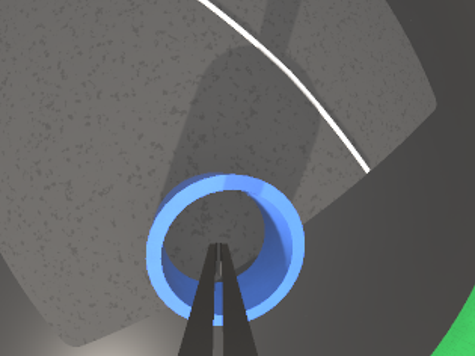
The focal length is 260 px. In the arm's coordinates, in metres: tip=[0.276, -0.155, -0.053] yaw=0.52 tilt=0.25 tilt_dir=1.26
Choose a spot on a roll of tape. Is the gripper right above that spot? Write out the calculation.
Roll of tape: pixel (260, 275)
Where the gripper would land: (211, 236)
Gap right in the image: about 0.030 m
Gap up in the image: about -0.025 m
Image right, in the arm's axes = (cos(yaw), sin(yaw)) = (cos(0.52), sin(0.52)) = (0.868, 0.497)
Image up, in the arm's axes = (-sin(yaw), cos(yaw)) = (-0.497, 0.868)
Move = gap right * image right + gap up * image up = 0.030 * (0.868, 0.497) + (-0.025) * (-0.497, 0.868) = (0.038, -0.007) m
Target = tip + move = (0.276, -0.155) + (0.038, -0.007) = (0.314, -0.162) m
Distance to move = sqrt(0.038^2 + (-0.007)^2) = 0.039 m
Lined up (within 0.02 m)? 0.039 >= 0.02, so no
